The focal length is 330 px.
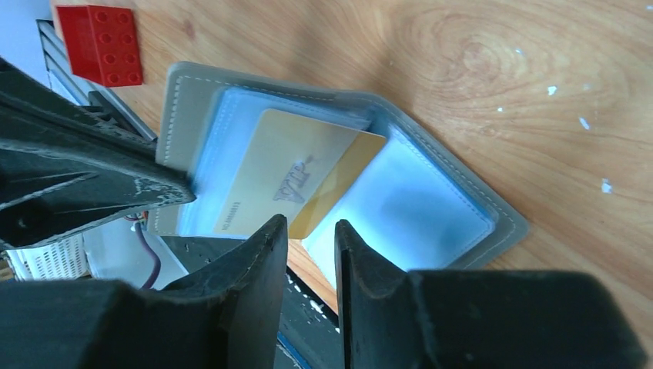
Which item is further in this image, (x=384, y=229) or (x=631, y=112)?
(x=384, y=229)

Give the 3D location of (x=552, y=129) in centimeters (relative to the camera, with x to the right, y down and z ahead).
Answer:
(7.6, -1.8, 10.8)

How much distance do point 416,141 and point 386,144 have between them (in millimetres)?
13

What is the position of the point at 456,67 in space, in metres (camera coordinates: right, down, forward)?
(0.050, -0.043, 0.123)

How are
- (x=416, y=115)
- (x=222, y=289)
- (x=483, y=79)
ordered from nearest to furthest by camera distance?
(x=222, y=289) < (x=483, y=79) < (x=416, y=115)

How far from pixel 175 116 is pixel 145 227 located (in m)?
0.35

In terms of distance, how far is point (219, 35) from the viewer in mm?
213

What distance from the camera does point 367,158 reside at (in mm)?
144

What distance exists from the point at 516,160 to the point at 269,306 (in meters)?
0.10

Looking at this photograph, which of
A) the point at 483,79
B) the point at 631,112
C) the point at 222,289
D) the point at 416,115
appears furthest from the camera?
the point at 416,115

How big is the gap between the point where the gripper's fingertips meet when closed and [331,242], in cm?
3.9

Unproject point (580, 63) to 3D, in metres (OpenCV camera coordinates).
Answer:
(0.078, -0.036, 0.099)

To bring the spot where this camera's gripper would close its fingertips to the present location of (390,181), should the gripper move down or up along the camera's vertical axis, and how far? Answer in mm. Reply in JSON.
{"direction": "up", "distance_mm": 18}

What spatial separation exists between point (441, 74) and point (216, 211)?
0.367ft

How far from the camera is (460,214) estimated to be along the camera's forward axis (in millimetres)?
128

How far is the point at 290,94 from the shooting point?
0.12 meters

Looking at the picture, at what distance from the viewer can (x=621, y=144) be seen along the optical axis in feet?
0.32

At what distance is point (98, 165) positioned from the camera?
122 millimetres

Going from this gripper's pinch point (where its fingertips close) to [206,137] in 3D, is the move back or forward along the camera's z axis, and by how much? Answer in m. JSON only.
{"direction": "back", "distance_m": 0.030}

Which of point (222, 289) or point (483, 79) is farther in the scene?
point (483, 79)

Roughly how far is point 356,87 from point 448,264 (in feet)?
0.29

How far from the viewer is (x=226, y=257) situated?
98mm

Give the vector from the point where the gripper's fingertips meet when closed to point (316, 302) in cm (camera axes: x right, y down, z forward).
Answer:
(0.2, 6.3, 7.5)

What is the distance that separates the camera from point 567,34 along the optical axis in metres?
0.10

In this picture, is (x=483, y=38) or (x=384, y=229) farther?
(x=384, y=229)

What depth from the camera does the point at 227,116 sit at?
4.44 inches
